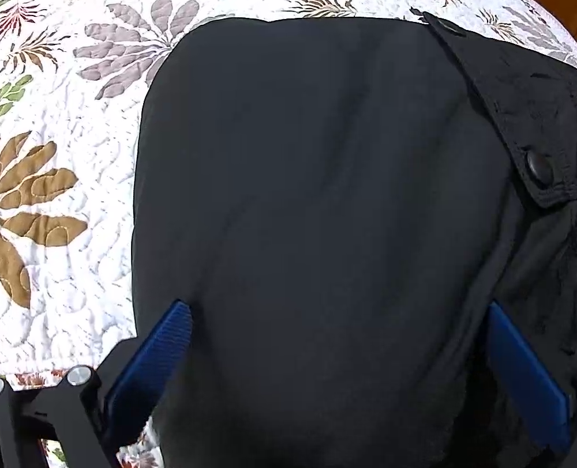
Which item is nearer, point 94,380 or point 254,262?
point 94,380

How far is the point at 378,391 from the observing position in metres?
0.119

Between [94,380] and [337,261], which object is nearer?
[94,380]

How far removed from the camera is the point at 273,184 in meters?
0.150

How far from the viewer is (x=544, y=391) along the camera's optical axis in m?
0.067

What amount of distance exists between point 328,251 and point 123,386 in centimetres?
9.0

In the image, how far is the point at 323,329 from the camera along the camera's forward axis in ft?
0.421

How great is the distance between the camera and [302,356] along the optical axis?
0.126 m

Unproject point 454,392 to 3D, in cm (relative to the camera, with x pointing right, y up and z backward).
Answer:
(6.3, -6.4, -11.9)

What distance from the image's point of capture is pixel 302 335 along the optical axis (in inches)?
5.07

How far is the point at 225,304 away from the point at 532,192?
5.91 inches

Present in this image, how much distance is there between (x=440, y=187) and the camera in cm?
14.3

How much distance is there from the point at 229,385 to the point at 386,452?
66mm

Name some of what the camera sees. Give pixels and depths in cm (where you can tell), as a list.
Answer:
- black pants [334, 172]: 15.1 cm
- flowered quilt [45, 114]

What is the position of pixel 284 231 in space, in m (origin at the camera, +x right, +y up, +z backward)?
(-0.002, 0.001, -0.143)

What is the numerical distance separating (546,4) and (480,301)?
6.100 feet

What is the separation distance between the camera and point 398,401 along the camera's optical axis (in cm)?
11.8
